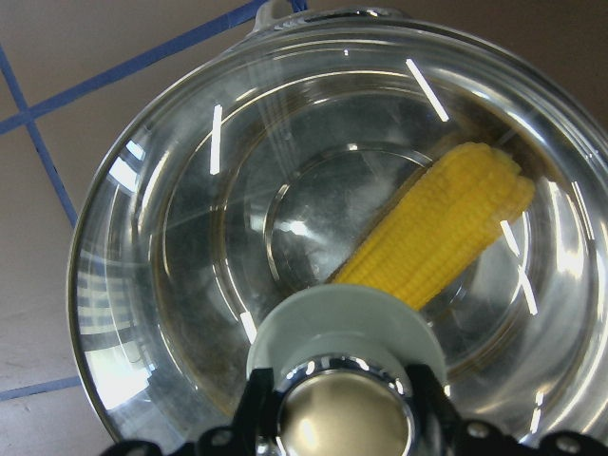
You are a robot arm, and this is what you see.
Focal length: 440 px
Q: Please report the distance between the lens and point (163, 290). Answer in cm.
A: 22.9 centimeters.
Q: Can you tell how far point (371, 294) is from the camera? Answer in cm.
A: 15.1 centimeters.
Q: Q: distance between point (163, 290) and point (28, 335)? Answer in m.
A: 0.287 meters.
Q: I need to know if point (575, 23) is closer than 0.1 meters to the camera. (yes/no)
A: No.
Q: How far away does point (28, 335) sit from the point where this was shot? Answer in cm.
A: 42.5 centimeters.
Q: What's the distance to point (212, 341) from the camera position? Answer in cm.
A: 24.4 centimeters.
